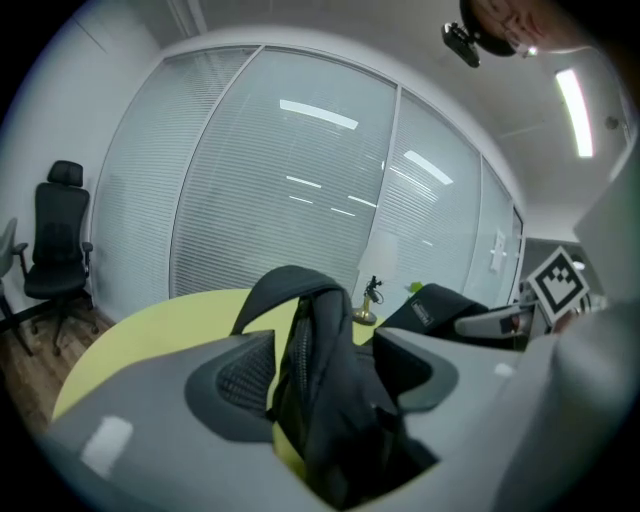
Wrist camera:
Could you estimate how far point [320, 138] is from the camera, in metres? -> 0.701m
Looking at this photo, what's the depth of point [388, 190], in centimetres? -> 80.5cm
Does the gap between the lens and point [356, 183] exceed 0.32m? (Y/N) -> Y
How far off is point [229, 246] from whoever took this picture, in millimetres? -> 689mm
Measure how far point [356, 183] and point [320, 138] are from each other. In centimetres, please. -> 32.1cm
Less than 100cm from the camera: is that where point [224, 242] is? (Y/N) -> Y
